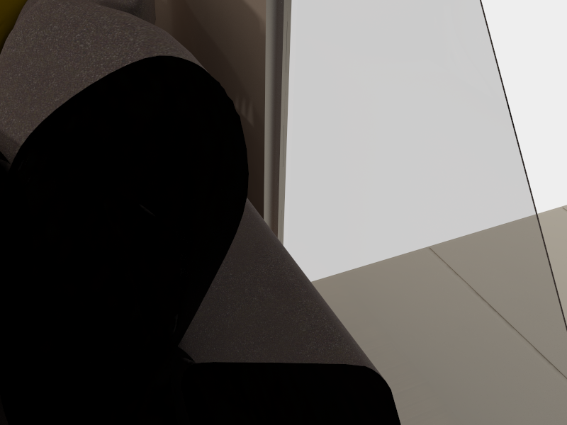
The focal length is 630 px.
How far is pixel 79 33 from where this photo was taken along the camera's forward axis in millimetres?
953

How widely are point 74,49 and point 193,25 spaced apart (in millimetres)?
1079

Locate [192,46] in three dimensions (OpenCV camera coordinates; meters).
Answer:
(-0.29, -0.53, 2.01)

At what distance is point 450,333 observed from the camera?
3.71 ft

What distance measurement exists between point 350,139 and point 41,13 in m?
0.62

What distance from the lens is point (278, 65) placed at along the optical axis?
1.52m

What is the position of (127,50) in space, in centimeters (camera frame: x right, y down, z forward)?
(-22, -23, 89)

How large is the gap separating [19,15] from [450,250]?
3.69 feet

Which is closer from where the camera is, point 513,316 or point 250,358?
point 250,358

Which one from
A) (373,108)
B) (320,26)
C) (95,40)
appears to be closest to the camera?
(95,40)

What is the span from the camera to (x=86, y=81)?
87 cm

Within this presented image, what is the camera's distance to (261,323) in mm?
922

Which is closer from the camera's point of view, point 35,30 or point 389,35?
point 35,30

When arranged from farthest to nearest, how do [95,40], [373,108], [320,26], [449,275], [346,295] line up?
[346,295] → [320,26] → [373,108] → [449,275] → [95,40]

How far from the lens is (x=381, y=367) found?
4.62 ft

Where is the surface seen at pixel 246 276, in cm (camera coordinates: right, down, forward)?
(-6, 10, 101)

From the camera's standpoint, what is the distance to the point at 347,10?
3.93 ft

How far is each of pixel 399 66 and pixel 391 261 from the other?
1.27ft

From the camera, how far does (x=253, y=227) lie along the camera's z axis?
1.12 metres

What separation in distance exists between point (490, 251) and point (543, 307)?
0.12 meters

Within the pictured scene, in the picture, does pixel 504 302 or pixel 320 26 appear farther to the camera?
pixel 320 26

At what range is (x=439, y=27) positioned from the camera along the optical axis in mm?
971

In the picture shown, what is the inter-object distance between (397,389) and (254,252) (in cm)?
53
